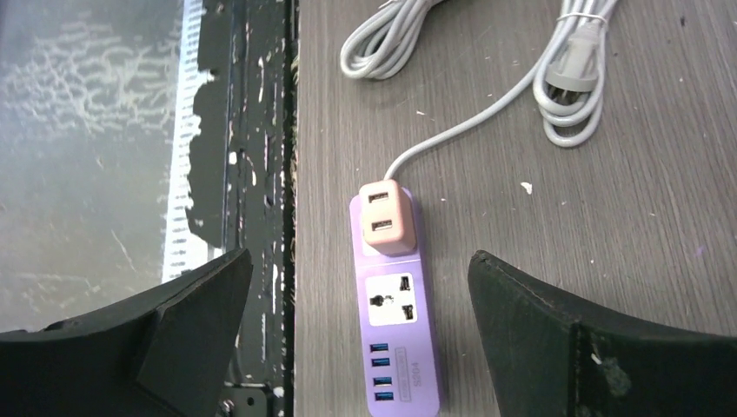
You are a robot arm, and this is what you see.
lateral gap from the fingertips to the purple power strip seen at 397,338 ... right 2.6 cm
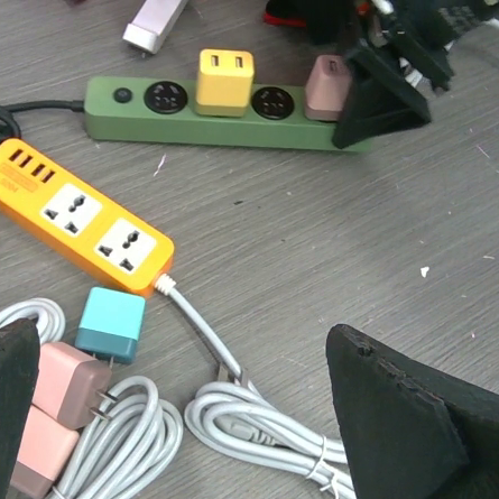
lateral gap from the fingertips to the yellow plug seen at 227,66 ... right 3.1 cm
